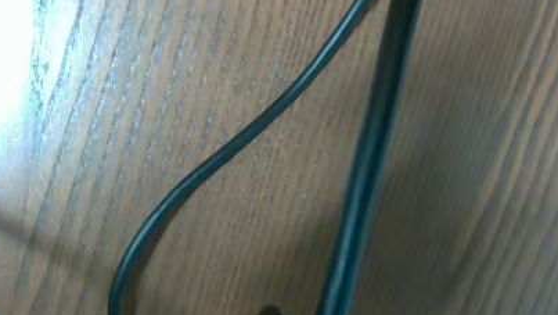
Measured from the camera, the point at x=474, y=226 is 208 millimeters away.
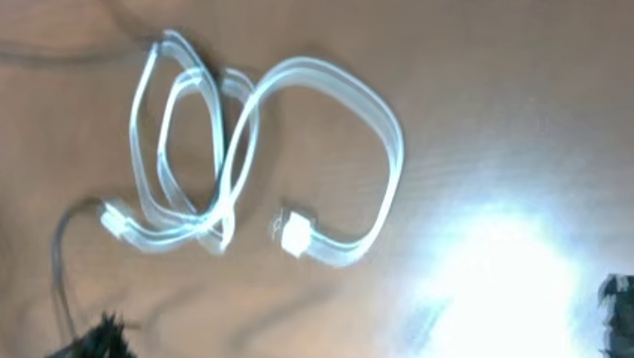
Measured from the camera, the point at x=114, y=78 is 332 millimeters away.
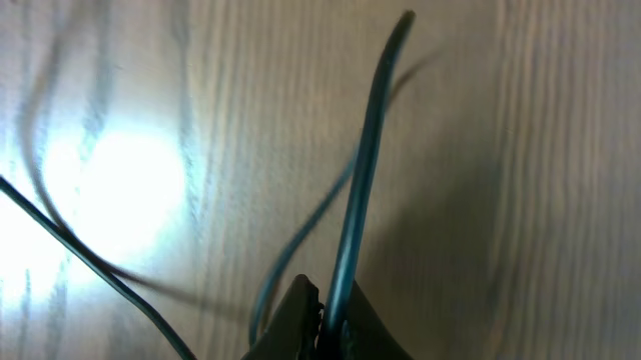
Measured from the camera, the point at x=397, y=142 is 198 millimeters away.
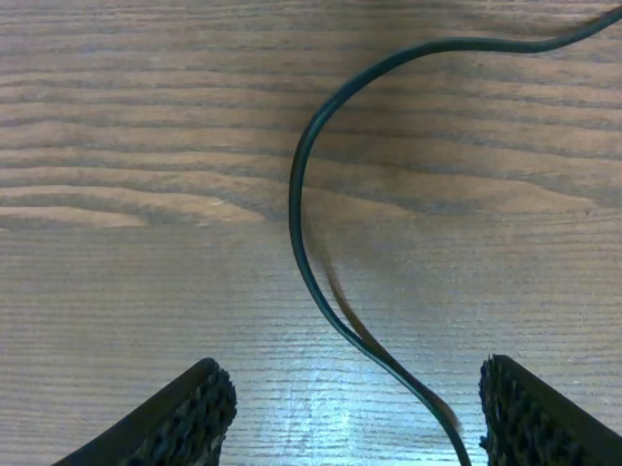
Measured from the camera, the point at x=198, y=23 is 217 millimeters away.
